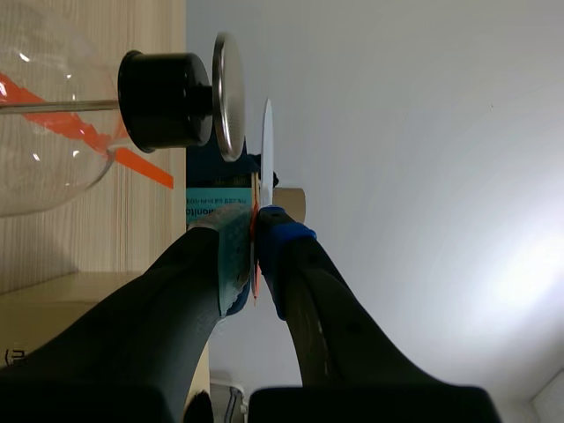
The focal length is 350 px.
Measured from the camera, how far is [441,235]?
4.180 feet

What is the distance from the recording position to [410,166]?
3.617 feet

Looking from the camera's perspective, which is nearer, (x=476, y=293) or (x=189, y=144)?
(x=189, y=144)

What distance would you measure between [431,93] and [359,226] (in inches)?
19.94

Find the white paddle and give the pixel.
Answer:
(265,152)

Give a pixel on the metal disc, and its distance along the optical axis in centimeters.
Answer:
(226,96), 12.8 centimeters

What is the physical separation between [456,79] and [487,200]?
1.497 feet

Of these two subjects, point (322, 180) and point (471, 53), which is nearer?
point (471, 53)

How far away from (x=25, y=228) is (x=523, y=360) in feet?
7.406

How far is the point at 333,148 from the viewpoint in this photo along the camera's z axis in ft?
3.516

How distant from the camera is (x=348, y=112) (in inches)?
39.48

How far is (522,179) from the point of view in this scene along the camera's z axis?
1118mm

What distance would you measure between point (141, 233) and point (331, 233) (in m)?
0.935

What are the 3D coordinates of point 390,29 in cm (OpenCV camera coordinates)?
(26.5, -46.2, 87.7)

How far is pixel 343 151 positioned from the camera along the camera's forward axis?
1077mm

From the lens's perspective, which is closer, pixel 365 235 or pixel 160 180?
pixel 160 180

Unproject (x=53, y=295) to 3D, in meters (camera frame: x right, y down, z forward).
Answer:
(-0.137, 0.050, 0.199)

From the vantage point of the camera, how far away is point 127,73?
126mm

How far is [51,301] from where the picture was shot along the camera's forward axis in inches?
7.32
